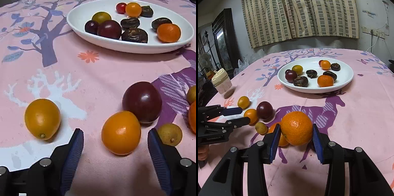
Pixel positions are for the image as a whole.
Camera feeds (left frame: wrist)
Input: With the gripper opened to 0.7 in, will the small orange located at <121, 132> fit between the fingers? (Y/N)
Output: N
